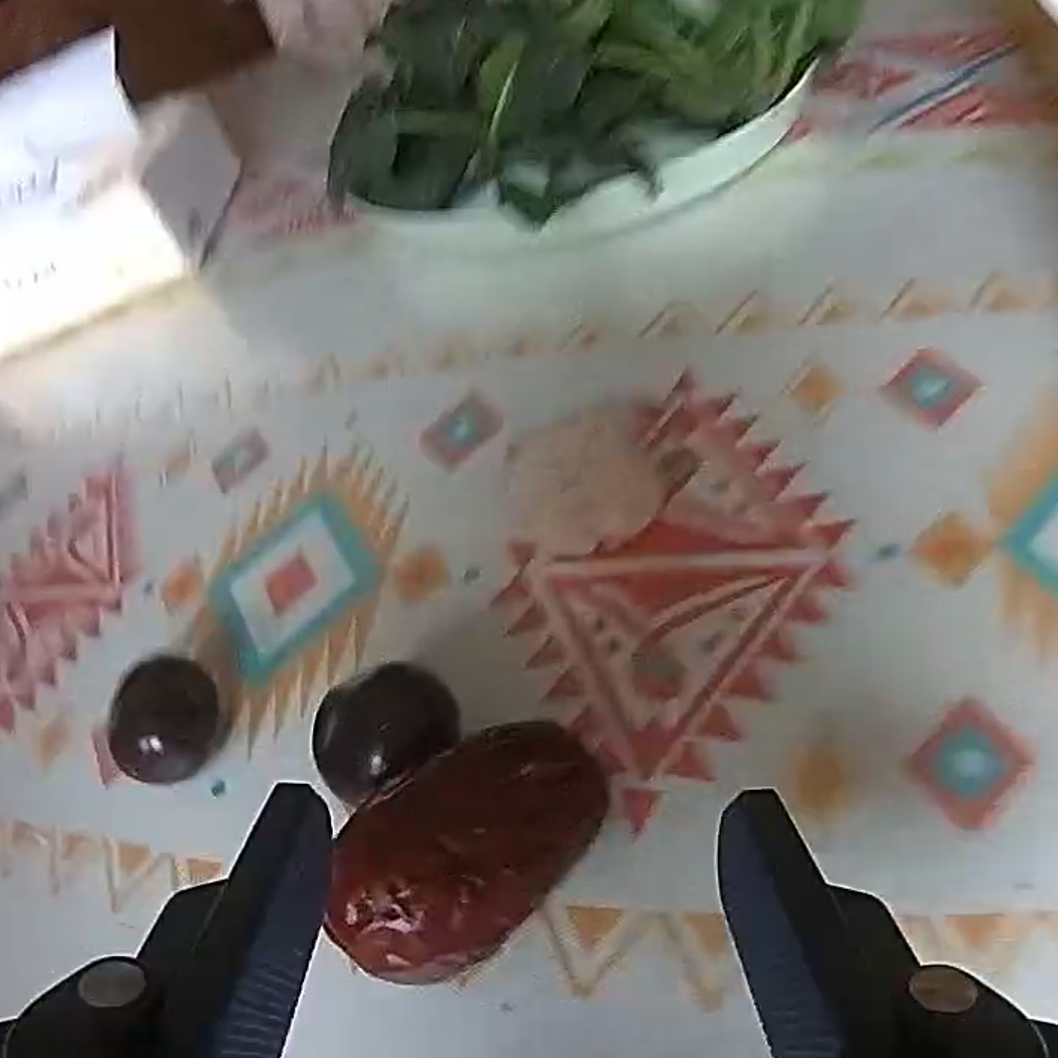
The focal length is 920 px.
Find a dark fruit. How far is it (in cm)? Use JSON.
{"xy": [387, 721], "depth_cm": 15.5}
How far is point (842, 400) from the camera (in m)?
0.193
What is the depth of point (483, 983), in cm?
14.4
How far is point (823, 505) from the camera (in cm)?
17.8
